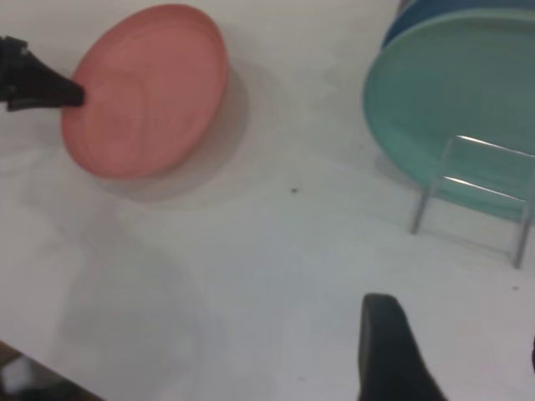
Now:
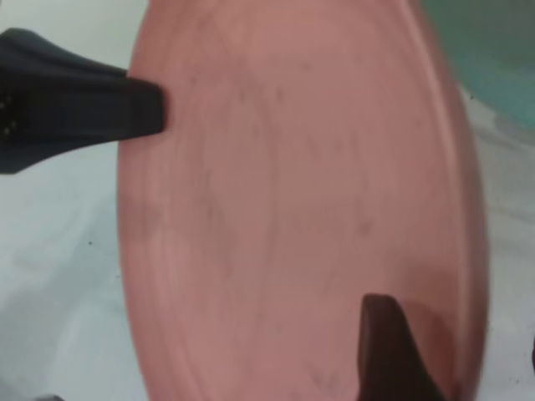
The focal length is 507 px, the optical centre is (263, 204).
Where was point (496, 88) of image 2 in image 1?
[385, 137]
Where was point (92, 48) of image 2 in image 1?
[52, 44]
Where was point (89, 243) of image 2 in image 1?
[28, 201]
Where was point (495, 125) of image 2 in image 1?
[372, 166]
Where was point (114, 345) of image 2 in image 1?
[47, 286]
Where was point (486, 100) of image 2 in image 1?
[379, 143]
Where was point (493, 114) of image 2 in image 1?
[372, 160]
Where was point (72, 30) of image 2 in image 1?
[30, 24]
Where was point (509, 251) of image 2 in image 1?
[372, 237]
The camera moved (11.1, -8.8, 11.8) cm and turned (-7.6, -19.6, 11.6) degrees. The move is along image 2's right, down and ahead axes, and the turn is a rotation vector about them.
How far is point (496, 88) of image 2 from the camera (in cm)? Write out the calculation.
In image 1: (385, 137)
Lens distortion: small
Corrected for the turn = (385, 137) rotated by (7.6, 19.6, -11.6) degrees = (573, 2)
Parallax in y = 2 - 88 = -86 px
Pixels from centre = 2 - 204 = -202 px
Depth = (focal length * move down - pixels from centre * move ahead) / parallax = (507 * (-8.8) - (-202) * 11.8) / (-86) = (-4461.6 - (-2383.6)) / (-86) = -2078 / (-86) = 24.2 cm
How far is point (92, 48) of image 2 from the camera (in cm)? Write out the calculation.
In image 1: (52, 44)
Lens distortion: small
Corrected for the turn = (52, 44) rotated by (7.6, 19.6, -11.6) degrees = (198, 12)
Parallax in x = 198 - 92 = 106 px
Pixels from centre = 198 - 263 = -65 px
Depth = (focal length * move right - pixels from centre * move ahead) / parallax = (507 * 11.1 - (-65) * 11.8) / 106 = (5627.7 - (-767)) / 106 = 6394.7 / 106 = 60.3 cm
